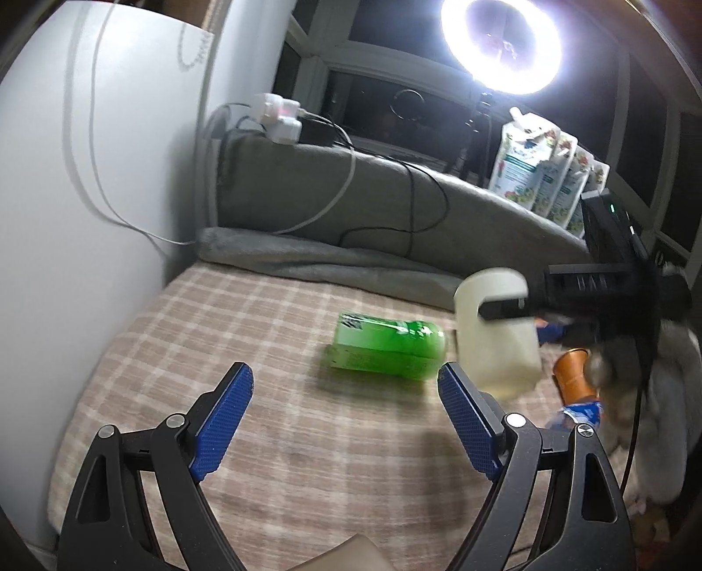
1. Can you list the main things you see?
Green bottle, whitish cylinder, orange cup, pouches, ring light, cables, plugs, another robot gripper
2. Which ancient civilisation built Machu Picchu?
The Inca
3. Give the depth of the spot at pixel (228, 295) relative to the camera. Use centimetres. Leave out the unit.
34.1
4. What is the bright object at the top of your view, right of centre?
A ring light
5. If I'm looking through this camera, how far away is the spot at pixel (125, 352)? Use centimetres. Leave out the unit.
21.9
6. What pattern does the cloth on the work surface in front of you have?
Plaid (checked)
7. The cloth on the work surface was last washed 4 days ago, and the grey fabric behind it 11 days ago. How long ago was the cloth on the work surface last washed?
4 days ago
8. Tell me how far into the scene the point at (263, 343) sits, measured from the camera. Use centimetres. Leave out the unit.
29.1
